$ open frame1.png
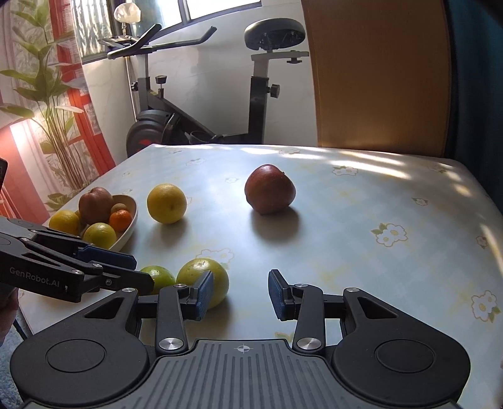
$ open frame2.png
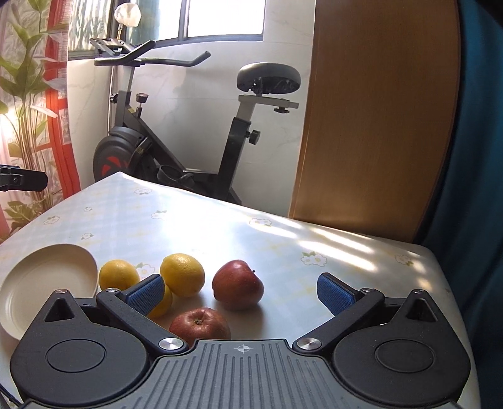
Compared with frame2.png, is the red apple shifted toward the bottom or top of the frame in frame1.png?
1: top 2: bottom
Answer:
1: top
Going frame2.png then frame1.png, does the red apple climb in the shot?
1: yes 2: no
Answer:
1: yes
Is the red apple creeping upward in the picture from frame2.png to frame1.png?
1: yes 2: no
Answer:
1: yes
